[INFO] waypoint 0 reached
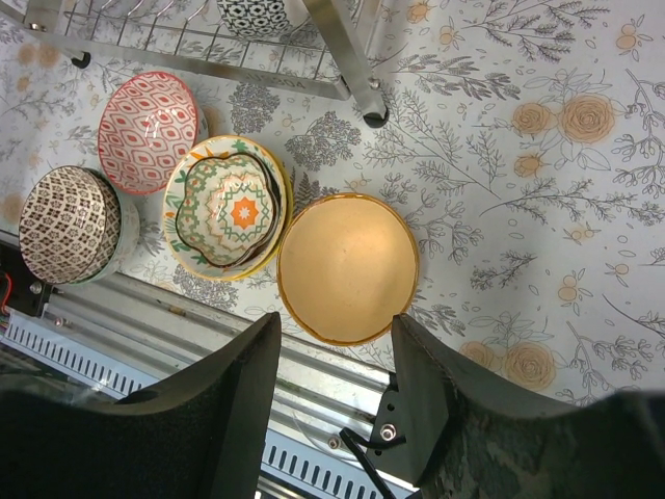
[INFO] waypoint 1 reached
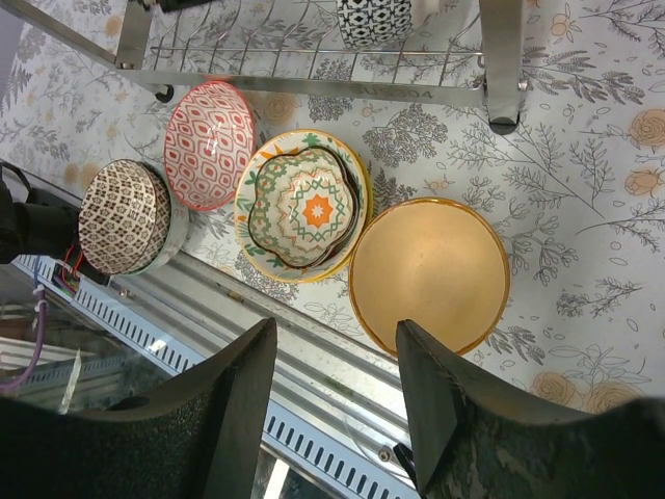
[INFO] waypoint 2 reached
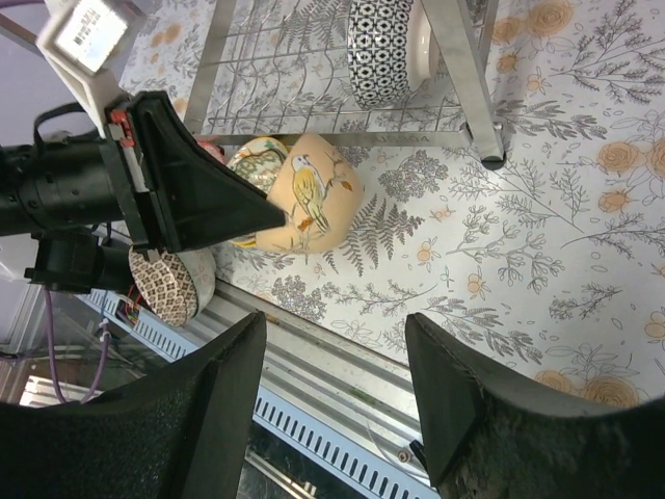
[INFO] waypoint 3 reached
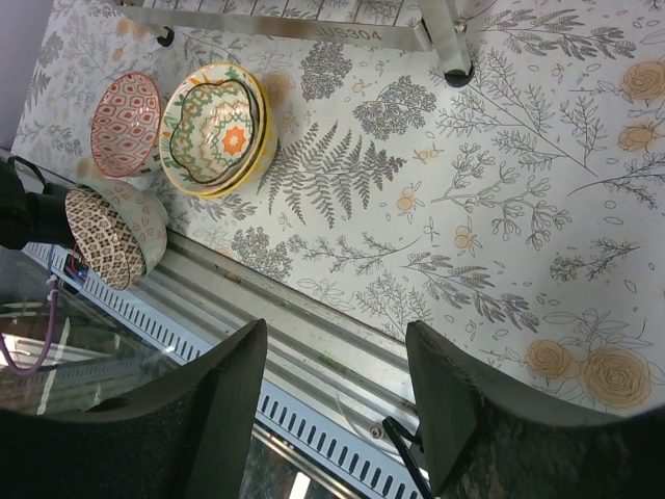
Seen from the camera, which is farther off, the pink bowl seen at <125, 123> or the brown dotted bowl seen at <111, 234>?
Checking the pink bowl seen at <125, 123> against the brown dotted bowl seen at <111, 234>, the farther from the camera turns out to be the pink bowl.
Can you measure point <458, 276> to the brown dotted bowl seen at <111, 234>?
The real-world distance between point <458, 276> and the brown dotted bowl seen at <111, 234> is approximately 12.9 inches.
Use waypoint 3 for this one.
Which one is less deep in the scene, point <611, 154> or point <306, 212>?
From the camera's viewpoint, the closer of point <611, 154> and point <306, 212> is point <611, 154>.
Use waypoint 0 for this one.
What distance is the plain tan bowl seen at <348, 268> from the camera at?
The image puts the plain tan bowl seen at <348, 268> at a depth of 14.1 inches.
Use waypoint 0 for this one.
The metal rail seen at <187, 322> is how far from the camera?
The camera is separated from the metal rail seen at <187, 322> by 16.5 inches.
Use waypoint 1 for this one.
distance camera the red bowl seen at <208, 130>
From the lens, the red bowl seen at <208, 130> is about 15.8 inches away.
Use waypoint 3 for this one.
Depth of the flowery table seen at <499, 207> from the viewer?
Looking through the camera, the flowery table seen at <499, 207> is about 12.2 inches away.
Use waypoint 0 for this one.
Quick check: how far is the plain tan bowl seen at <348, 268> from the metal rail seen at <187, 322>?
The actual distance between the plain tan bowl seen at <348, 268> and the metal rail seen at <187, 322> is close to 7.3 inches.
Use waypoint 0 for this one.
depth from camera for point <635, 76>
The range from the camera to point <635, 76> is 12.3 inches.
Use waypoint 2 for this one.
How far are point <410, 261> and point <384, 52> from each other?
As the crow flies, point <410, 261> to point <384, 52> is 7.7 inches.
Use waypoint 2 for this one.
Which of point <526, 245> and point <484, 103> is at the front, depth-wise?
Between point <526, 245> and point <484, 103>, the one closer to the camera is point <484, 103>.
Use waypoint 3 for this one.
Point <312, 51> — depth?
Along the camera's viewing axis, point <312, 51> is 15.9 inches out.
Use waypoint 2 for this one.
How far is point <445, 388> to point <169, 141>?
Between point <445, 388> and point <169, 141>, the distance is 8.9 inches.
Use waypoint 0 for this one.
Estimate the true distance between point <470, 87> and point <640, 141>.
The real-world distance between point <470, 87> and point <640, 141> is approximately 5.4 inches.
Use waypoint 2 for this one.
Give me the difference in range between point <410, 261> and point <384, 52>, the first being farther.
Along the optical axis, point <410, 261> is offset behind point <384, 52> by 3.1 inches.
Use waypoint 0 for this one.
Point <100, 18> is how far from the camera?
The distance from the camera to point <100, 18> comes out to 19.0 inches.
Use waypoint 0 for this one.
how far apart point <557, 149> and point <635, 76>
Going straight from point <557, 149> to point <635, 76> covers 3.0 inches.
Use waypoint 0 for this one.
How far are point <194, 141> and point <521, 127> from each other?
Point <521, 127> lies at a distance from point <194, 141> of about 11.1 inches.
